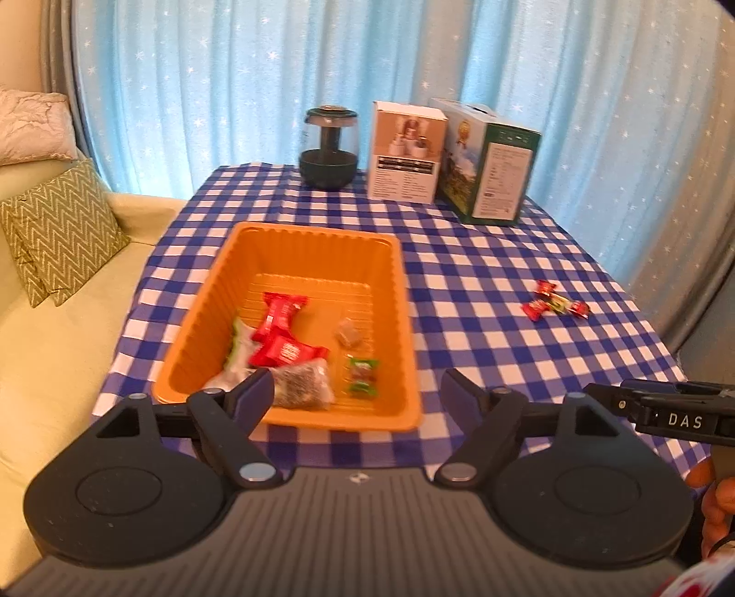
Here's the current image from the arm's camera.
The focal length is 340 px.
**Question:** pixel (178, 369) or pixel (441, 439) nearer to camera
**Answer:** Pixel (178, 369)

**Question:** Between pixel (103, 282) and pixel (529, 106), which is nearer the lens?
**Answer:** Pixel (529, 106)

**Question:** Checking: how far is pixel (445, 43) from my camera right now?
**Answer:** 24.3 inches

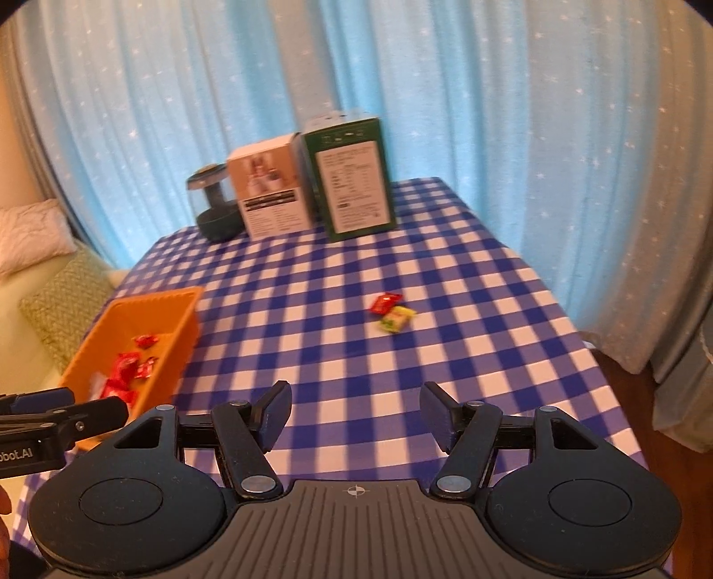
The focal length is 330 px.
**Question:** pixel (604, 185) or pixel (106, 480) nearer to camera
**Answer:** Pixel (106, 480)

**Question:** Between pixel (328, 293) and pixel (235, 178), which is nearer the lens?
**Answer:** Pixel (328, 293)

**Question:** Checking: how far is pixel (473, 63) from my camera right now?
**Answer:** 23.7 inches

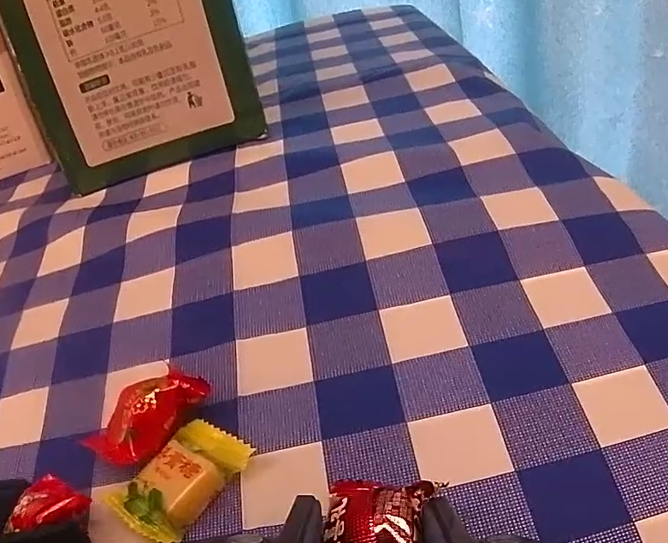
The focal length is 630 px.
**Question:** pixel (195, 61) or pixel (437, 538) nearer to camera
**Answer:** Pixel (437, 538)

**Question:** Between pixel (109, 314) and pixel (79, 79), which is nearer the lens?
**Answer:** Pixel (109, 314)

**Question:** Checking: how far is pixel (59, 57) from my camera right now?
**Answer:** 12.7 inches

